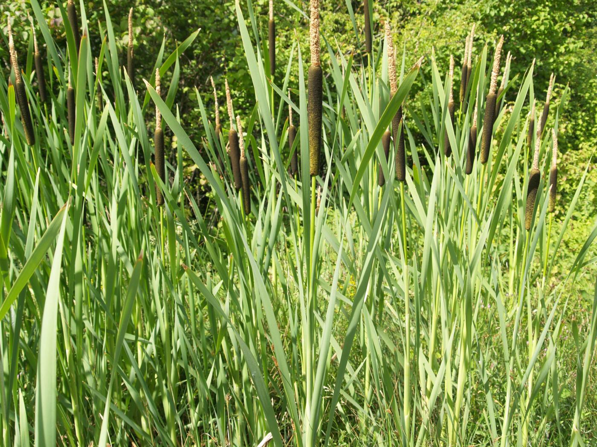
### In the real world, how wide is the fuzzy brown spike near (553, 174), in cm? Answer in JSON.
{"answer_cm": 2.0}

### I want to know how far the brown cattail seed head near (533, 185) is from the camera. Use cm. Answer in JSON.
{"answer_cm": 163.3}

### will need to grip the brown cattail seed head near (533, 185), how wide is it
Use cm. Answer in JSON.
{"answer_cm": 2.2}

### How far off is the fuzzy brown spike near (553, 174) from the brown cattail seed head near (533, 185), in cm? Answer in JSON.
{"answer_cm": 29.4}

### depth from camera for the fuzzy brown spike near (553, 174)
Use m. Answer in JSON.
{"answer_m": 1.890}

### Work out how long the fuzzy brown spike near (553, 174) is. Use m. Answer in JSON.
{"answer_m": 0.217}

